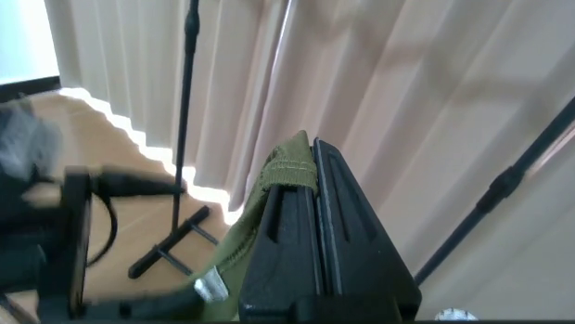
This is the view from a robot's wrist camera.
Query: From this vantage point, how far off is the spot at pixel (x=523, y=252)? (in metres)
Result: 0.812 metres from the camera.
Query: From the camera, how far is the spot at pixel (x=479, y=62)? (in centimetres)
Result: 68.2 centimetres or so.
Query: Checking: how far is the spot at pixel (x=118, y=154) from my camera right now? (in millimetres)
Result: Maybe 1384 millimetres.
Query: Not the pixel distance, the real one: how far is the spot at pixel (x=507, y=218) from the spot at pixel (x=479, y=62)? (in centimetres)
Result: Approximately 42.2 centimetres.
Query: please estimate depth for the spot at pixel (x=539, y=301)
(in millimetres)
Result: Close to 843 millimetres.
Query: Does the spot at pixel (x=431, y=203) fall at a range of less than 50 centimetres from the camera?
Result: Nope.
